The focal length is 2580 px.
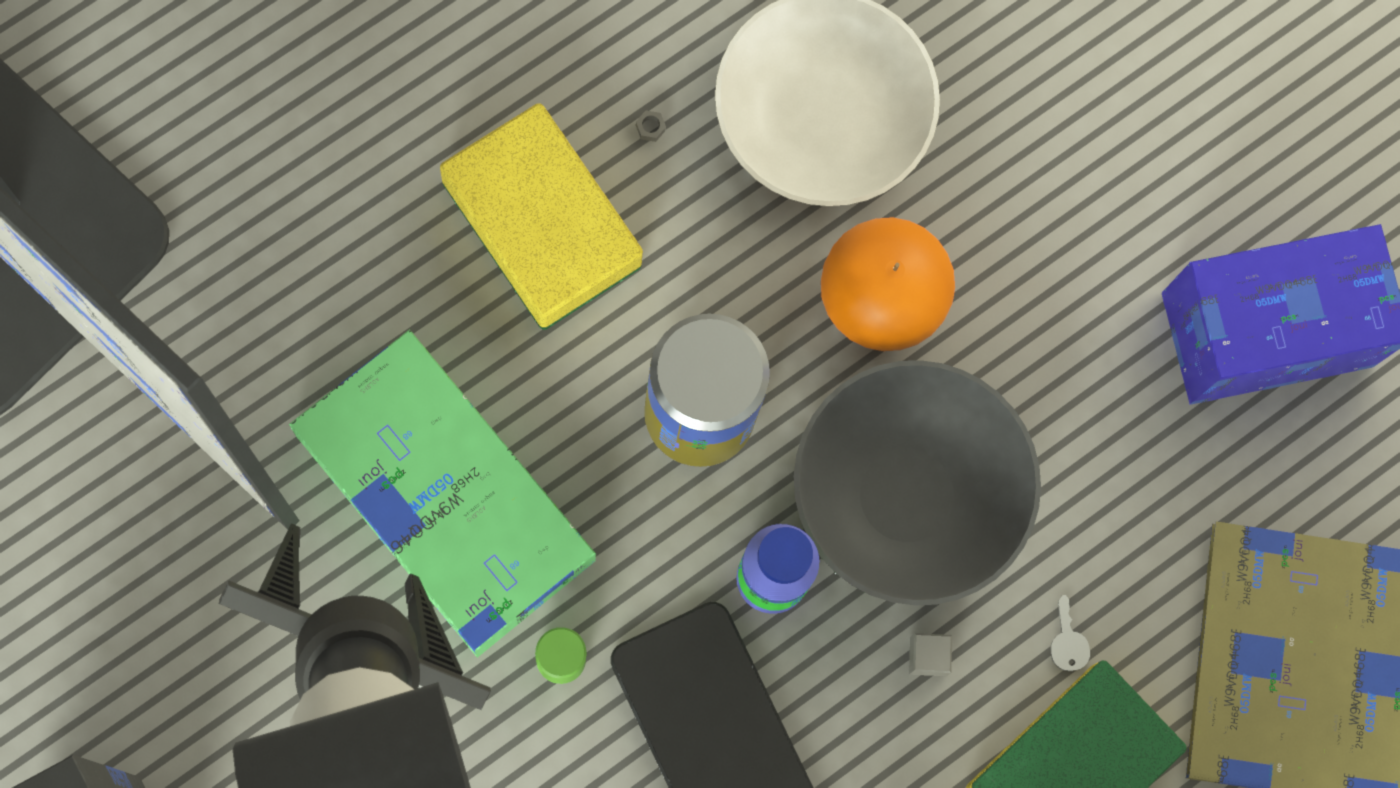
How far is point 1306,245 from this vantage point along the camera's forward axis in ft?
4.90

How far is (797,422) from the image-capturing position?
153.6 centimetres

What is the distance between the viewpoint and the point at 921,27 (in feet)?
5.21

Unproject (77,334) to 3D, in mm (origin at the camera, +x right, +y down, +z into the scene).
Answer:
(-366, -35, 1516)

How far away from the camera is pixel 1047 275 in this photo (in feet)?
5.12

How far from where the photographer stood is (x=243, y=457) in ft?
3.87

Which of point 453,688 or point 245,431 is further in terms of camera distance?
point 245,431

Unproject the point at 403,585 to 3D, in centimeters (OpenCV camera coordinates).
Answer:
(-17.3, 11.2, 150.5)

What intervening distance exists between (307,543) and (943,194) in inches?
17.15

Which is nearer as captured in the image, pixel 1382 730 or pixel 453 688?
pixel 453 688

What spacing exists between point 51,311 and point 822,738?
20.36 inches

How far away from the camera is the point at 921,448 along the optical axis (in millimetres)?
1532

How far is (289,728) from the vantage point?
1.04 meters

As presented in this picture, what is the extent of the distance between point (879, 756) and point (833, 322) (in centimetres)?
25.5

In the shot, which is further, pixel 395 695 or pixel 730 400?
pixel 730 400

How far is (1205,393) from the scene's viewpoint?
4.978 ft

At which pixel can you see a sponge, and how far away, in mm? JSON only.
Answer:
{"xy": [541, 216], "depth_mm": 1517}

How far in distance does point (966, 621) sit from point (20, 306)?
58.7 centimetres

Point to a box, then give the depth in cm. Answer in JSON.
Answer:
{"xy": [1284, 313], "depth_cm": 148.4}
